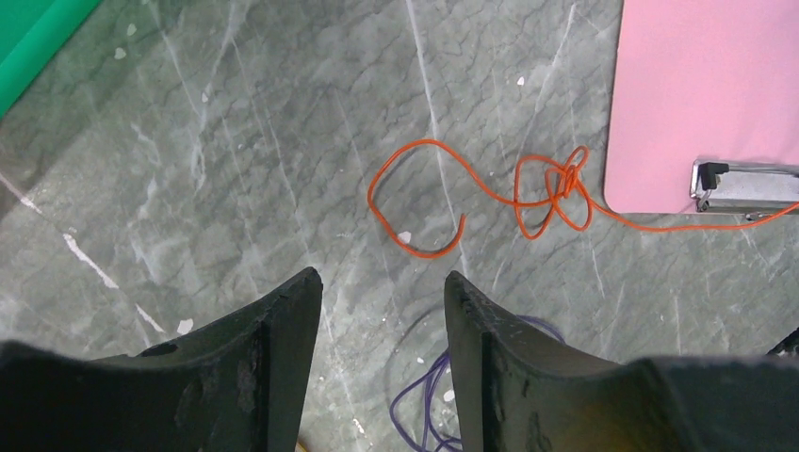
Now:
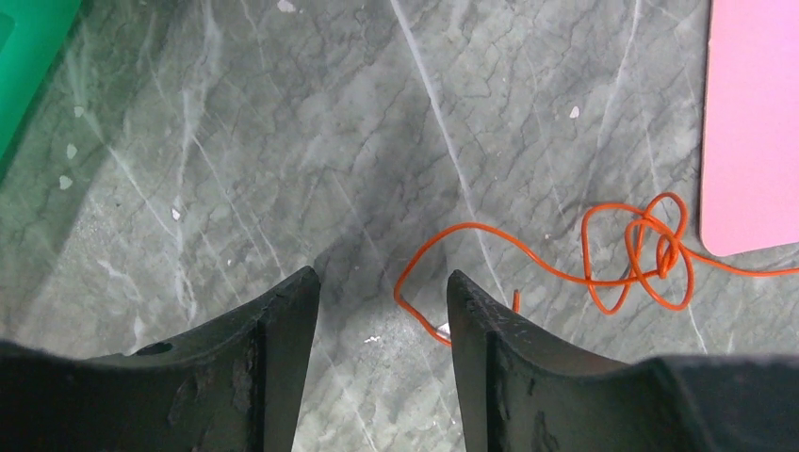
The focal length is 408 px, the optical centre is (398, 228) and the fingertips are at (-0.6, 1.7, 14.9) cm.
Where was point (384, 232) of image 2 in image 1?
[367, 146]
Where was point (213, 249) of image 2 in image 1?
[229, 132]
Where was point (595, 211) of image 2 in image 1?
[529, 160]
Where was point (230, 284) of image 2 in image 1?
[236, 165]
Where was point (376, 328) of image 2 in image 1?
[348, 225]
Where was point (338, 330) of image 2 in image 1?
[318, 221]
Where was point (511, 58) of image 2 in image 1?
[479, 31]
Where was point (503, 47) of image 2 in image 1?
[475, 22]
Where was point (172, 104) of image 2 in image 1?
[221, 10]
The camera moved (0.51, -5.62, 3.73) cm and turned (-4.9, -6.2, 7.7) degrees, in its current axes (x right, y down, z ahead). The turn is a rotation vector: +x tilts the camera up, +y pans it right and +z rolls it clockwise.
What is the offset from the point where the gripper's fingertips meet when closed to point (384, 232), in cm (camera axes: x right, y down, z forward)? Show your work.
Match in image 1: (367, 146)
Lens distortion: small
Corrected for the turn = (367, 146) rotated by (4.9, 6.2, -7.7) degrees = (398, 111)
Parallax in y = 111 - 232 = -121 px
Pixels from centre = 111 - 228 = -117 px
Depth = (focal length * move down - pixels from centre * move ahead) / parallax = (408 * (-5.62) - (-117) * 3.73) / (-121) = (-2292.96 - (-436.41)) / (-121) = -1856.55 / (-121) = 15.3 cm
Right of the camera = (x - centre x) * depth / focal length = (384 - 398) * 15.3 / 408 = -0.5 cm
Down from the camera = (y - centre y) * depth / focal length = (232 - 228) * 15.3 / 408 = 0.1 cm
From the fingertips = (right, down, depth) - fingertips = (-0.5, 0.1, 15.3) - (-0.6, 1.7, 14.9) = (0.1, -1.6, 0.4) cm
Is that point where the fingertips would close? maybe
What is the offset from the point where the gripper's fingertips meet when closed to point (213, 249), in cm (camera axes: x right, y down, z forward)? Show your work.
Match in image 1: (229, 132)
Lens distortion: small
Corrected for the turn = (229, 132) rotated by (4.9, 6.2, -7.7) degrees = (262, 119)
Parallax in y = 119 - 249 = -130 px
Pixels from centre = 119 - 228 = -109 px
Depth = (focal length * move down - pixels from centre * move ahead) / parallax = (408 * (-5.62) - (-109) * 3.73) / (-130) = (-2292.96 - (-406.57)) / (-130) = -1886.39 / (-130) = 14.5 cm
Right of the camera = (x - centre x) * depth / focal length = (213 - 398) * 14.5 / 408 = -6.6 cm
Down from the camera = (y - centre y) * depth / focal length = (249 - 228) * 14.5 / 408 = 0.7 cm
From the fingertips = (right, down, depth) - fingertips = (-6.6, 0.7, 14.5) - (-0.6, 1.7, 14.9) = (-6.0, -1.0, -0.4) cm
Is that point where the fingertips would close? no
